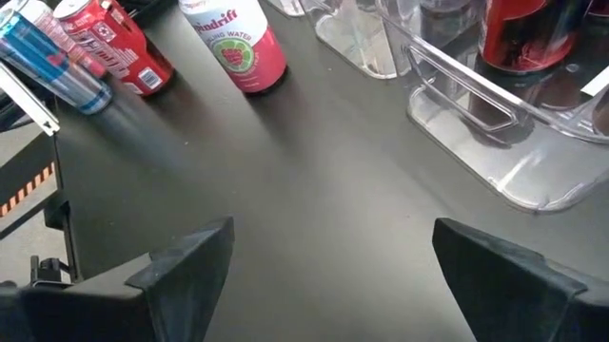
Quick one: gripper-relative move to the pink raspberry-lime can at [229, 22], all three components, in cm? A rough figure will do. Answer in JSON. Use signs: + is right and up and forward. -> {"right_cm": -8, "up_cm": 9, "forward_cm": 21}
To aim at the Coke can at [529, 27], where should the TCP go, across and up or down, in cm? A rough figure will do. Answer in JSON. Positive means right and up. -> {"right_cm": 15, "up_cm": 8}
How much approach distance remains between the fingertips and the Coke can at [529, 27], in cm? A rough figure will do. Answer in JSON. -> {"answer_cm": 14}
